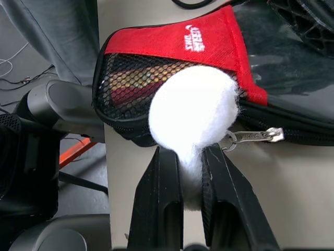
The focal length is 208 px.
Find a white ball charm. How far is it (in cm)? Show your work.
Location: (193, 112)
Endpoints: (148, 117), (214, 143)
Span in the image = sqrt((214 - 148)^2 + (143 - 117)^2) = 71 px
True span ≈ 2.8 cm
Depth = focal length * true span / span in the image = 208 * 2.8 / 71 = 8.2 cm
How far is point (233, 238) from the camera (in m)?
0.062
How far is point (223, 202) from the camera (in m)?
0.061
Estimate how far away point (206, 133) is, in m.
0.077
